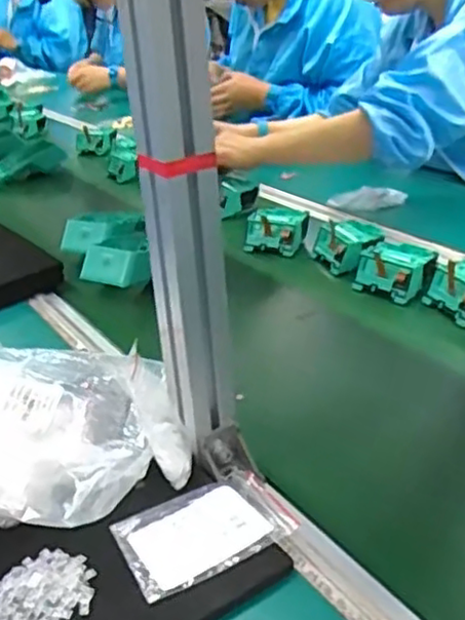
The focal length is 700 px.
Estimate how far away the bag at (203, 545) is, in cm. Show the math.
Edge pixels: (129, 568), (274, 499)
Physical size: about 11.7 cm
Size in the image = sqrt((274 - 129)^2 + (568 - 499)^2) = 161 px
Distance = focal length * physical size / size in the image = 700 * 11.7 / 161 = 50.9 cm
